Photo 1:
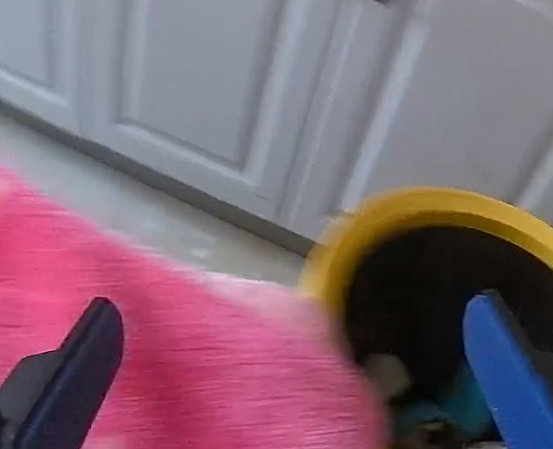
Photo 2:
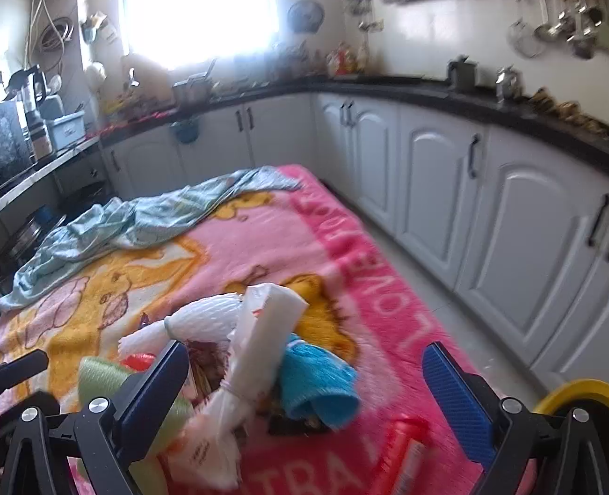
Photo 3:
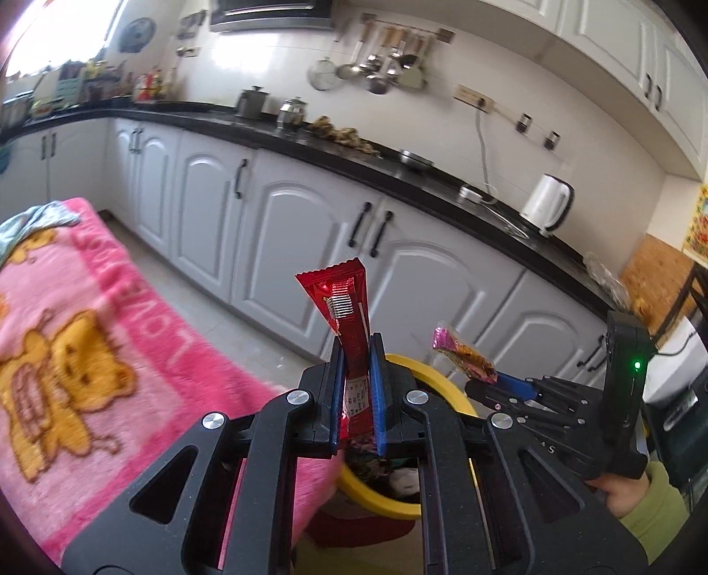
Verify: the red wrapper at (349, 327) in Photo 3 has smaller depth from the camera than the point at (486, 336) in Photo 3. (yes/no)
Yes.
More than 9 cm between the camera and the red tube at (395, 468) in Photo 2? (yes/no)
Yes.
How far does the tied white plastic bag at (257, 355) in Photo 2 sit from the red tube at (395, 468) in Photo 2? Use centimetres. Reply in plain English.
13.3 cm or so.
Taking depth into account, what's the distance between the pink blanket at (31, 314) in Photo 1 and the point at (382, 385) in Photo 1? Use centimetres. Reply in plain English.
Looks like 34.3 cm.
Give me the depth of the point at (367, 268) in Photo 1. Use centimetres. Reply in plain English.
I'd estimate 36.6 cm.
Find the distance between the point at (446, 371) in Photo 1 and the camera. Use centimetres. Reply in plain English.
I'd say 46.6 cm.
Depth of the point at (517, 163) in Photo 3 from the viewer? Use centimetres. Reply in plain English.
Maybe 91.8 cm.
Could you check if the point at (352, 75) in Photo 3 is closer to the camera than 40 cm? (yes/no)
No.
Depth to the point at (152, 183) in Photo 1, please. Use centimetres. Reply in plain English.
Estimated at 100.5 cm.
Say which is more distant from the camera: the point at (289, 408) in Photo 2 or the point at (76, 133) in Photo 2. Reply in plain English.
The point at (76, 133) in Photo 2 is the farther one.
